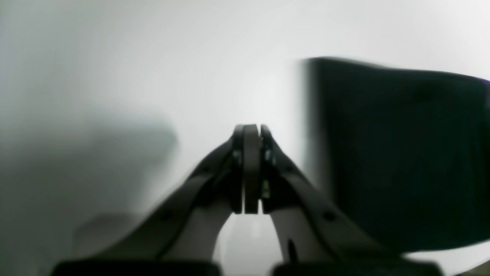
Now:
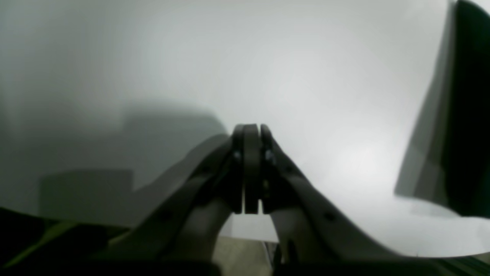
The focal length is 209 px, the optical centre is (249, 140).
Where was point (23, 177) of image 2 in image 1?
out of view
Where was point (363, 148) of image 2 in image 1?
hidden
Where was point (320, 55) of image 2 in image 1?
[199, 136]
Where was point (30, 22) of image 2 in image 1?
out of view
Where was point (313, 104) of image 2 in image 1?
hidden
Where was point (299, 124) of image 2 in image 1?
hidden
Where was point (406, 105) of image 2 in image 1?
hidden
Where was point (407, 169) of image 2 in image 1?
hidden
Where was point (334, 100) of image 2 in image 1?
hidden
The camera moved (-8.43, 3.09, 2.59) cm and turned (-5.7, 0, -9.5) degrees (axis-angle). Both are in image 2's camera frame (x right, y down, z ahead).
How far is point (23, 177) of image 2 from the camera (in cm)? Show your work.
Match in image 1: out of view, so can't triangulate
Depth ≈ 12.0 cm
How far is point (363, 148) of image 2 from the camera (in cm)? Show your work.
Match in image 1: hidden, so can't triangulate
Depth ≈ 14.3 cm
